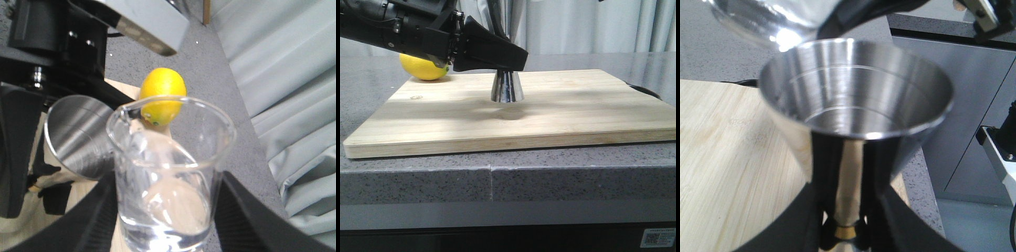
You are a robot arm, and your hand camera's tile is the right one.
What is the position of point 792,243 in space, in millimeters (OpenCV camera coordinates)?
(-13, 31, 63)

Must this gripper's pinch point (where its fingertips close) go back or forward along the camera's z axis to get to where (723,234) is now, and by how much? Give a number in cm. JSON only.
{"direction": "forward", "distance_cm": 5.0}

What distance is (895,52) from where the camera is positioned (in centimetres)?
10.8

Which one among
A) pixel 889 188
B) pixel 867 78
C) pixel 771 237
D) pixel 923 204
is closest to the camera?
pixel 771 237

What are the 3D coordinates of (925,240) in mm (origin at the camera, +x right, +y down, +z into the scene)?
(20, 32, 66)

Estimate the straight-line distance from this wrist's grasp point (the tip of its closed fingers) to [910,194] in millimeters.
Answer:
133

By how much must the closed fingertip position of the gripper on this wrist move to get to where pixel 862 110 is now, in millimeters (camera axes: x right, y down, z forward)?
(7, -35, 8)

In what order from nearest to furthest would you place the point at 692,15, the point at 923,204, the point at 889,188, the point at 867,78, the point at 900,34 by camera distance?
the point at 889,188
the point at 867,78
the point at 923,204
the point at 692,15
the point at 900,34

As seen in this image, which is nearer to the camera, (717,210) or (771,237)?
(771,237)

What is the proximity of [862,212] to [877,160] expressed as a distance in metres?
0.025

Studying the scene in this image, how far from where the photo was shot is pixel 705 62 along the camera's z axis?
1.232 feet

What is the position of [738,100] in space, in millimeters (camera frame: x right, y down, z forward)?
(-118, -16, 281)

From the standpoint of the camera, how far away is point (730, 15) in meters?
0.126

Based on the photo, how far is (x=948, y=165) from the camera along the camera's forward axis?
106.7 centimetres

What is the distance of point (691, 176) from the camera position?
7.82 inches

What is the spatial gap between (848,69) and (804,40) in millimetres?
30

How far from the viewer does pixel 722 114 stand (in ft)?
0.855

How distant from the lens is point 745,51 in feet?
1.373

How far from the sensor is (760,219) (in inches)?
6.99

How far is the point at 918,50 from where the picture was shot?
75.6 centimetres

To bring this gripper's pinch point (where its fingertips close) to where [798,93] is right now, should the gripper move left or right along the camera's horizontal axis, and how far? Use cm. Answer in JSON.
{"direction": "left", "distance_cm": 2.1}

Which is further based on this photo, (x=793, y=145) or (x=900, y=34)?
(x=900, y=34)

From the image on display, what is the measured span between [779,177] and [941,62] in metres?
0.691

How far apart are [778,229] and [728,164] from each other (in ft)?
0.536

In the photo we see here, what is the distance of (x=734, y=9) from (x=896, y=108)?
90 millimetres

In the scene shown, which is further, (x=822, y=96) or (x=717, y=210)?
(x=717, y=210)

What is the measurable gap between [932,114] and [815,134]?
0.053 meters
